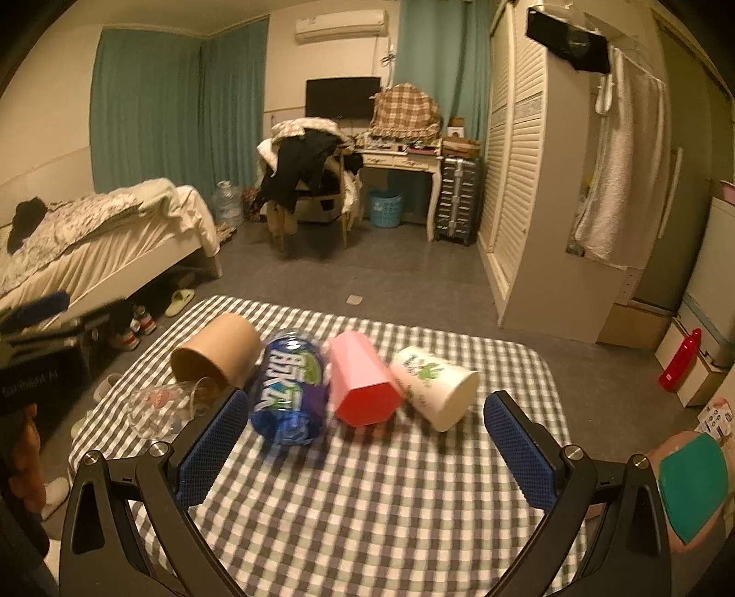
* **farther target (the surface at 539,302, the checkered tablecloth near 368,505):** the surface at 539,302
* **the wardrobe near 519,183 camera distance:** 4.2 ft
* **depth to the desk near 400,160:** 6.5 ft
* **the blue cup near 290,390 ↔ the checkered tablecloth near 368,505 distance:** 0.4 ft
